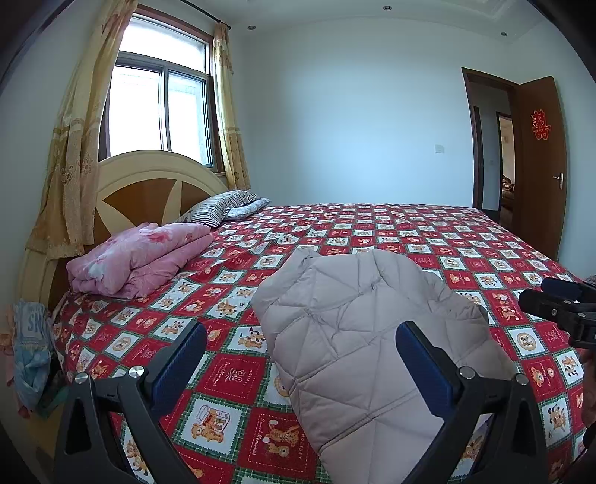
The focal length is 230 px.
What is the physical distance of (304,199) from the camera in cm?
246.8

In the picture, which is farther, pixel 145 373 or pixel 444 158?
pixel 444 158

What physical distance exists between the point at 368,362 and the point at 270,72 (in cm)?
280.2

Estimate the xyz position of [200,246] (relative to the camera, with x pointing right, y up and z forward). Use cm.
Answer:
(-39.9, 4.3, 85.9)

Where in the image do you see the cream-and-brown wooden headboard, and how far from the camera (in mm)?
(149, 179), 1081 mm

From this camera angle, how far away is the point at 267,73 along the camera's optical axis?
1.949 metres

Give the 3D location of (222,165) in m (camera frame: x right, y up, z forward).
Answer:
(-0.712, 0.834, 1.902)

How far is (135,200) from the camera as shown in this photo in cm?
100.8

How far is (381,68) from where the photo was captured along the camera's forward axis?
1674 mm

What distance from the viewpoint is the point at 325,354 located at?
24.1cm

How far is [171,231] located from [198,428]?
71.3 centimetres

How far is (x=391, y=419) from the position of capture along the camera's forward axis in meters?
0.152

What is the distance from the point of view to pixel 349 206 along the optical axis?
144.3cm

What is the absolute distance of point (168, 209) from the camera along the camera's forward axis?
1.266 m

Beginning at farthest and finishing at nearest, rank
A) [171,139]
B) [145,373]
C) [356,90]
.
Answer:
[356,90] → [171,139] → [145,373]

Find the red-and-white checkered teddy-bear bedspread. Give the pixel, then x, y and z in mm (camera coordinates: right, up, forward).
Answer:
[428, 238], at (498, 70, 790)

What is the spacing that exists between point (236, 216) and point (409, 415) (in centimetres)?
132.9

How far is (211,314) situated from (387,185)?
2220mm

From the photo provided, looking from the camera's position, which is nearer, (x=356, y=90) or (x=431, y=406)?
(x=431, y=406)
